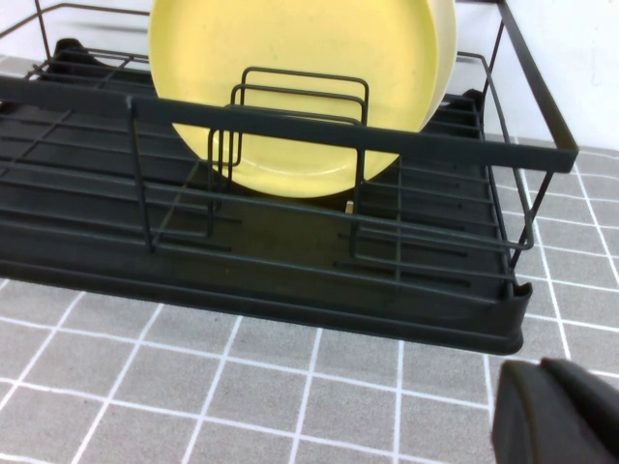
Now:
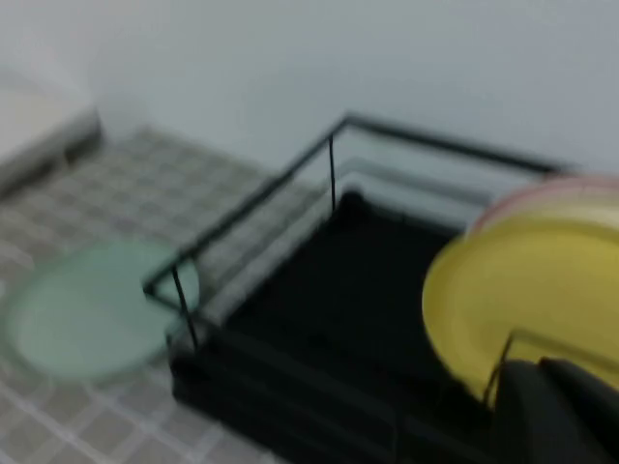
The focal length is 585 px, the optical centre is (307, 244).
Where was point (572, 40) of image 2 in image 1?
out of view
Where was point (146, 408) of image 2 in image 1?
out of view
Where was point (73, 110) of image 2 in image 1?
out of view
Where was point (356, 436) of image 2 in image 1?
[101, 219]
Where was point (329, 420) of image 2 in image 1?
[66, 212]
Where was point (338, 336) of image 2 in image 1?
[67, 149]
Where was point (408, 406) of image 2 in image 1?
[157, 188]
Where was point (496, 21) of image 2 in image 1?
out of view
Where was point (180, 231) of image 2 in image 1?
out of view
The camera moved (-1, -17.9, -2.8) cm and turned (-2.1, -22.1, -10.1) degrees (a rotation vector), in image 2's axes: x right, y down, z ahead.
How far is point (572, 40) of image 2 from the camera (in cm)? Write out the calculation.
Match in image 1: out of view, so can't triangulate
Estimated depth: about 43.6 cm
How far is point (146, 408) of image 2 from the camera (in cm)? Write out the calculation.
Match in image 1: out of view, so can't triangulate
Estimated depth: about 45.1 cm
